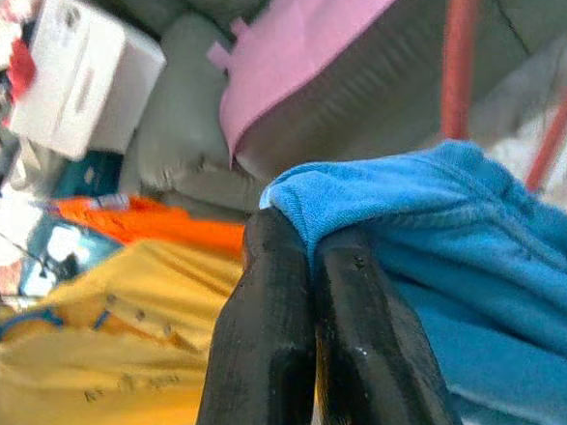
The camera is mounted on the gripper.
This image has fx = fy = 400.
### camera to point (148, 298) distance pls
Its depth is about 52.9 centimetres.

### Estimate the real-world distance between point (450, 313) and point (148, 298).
Approximately 48.9 centimetres.

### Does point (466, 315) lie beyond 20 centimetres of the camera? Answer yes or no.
No

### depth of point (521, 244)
Depth: 10.9 centimetres.

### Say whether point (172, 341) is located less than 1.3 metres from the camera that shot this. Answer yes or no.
Yes

